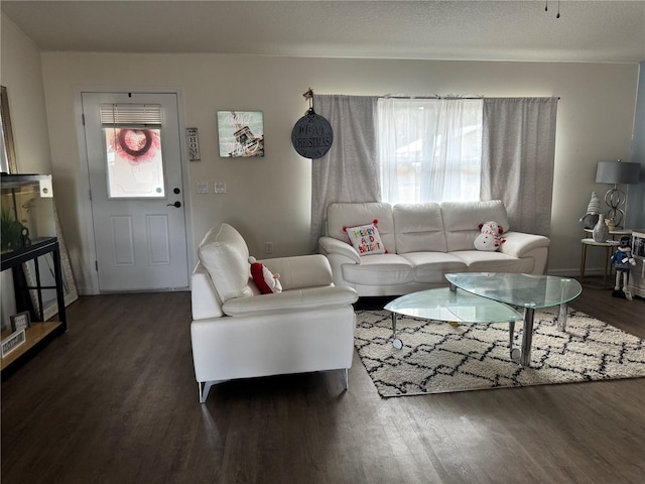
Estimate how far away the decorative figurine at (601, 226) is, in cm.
443.8
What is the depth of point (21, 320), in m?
3.05
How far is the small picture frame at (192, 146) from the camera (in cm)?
440.2
